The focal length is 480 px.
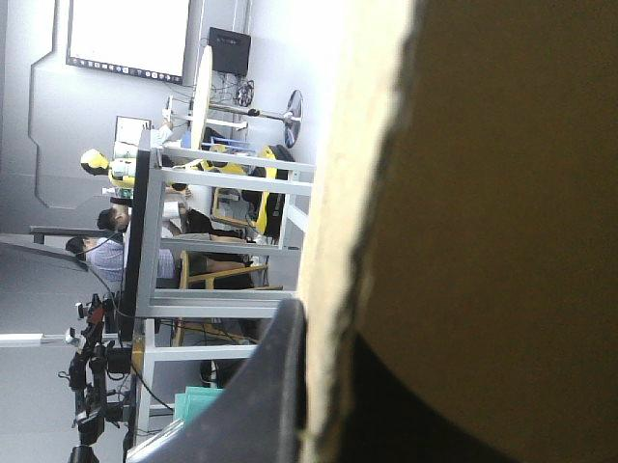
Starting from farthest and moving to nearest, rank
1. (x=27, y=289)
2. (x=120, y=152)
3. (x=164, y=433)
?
(x=27, y=289), (x=120, y=152), (x=164, y=433)

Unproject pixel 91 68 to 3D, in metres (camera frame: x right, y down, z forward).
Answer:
(-2.220, -1.444, 5.001)

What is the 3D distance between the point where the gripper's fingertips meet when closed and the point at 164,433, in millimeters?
1908

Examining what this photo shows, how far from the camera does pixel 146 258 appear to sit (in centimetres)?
182.7

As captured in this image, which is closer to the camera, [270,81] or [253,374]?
[253,374]

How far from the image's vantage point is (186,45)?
507.5cm

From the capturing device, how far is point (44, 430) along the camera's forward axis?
10.565 ft

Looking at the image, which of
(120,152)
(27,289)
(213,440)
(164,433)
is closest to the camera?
(213,440)

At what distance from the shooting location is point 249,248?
311.7 cm

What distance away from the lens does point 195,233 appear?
12.225 ft

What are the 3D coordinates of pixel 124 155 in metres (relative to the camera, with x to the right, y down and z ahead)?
(-0.995, -0.286, 2.637)

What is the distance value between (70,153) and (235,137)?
189.0cm

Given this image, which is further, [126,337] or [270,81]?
[270,81]

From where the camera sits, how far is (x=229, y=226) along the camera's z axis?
3.80 metres

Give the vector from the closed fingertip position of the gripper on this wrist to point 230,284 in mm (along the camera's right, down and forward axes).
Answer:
(-574, 554, 3528)

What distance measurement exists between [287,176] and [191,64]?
8.090 feet

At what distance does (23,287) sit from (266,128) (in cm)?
249.3

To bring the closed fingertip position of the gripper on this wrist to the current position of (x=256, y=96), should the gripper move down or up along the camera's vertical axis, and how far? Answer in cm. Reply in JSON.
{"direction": "up", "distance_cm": 110.0}

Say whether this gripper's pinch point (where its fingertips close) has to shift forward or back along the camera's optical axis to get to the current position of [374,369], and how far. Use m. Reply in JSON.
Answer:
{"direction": "back", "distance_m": 0.037}

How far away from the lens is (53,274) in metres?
4.34

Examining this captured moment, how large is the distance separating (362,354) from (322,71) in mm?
3036

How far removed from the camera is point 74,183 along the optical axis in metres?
5.23

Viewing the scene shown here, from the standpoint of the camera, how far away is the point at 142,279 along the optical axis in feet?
6.01

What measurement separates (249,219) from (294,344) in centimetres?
375.2

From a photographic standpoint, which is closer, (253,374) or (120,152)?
(253,374)

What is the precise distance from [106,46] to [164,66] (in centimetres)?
59.0

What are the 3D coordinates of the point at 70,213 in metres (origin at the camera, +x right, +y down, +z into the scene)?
(-2.585, 0.066, 5.293)
